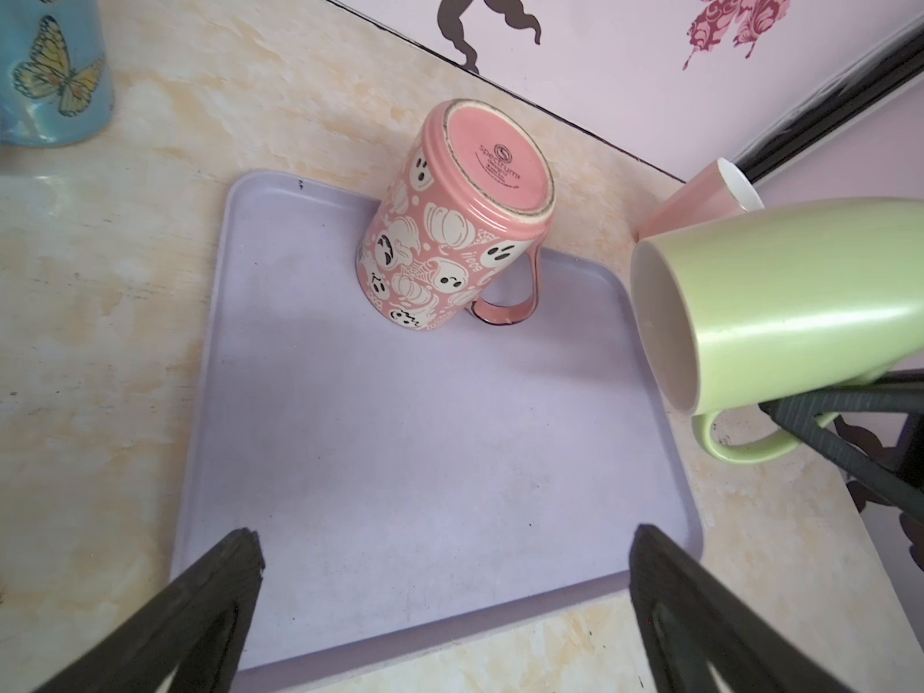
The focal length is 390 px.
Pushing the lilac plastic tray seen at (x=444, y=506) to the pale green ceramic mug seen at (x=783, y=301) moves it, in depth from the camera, closer
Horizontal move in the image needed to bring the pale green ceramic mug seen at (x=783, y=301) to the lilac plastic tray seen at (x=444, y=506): left.
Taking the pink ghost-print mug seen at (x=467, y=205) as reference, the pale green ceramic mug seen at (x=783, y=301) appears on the right side in the photo.
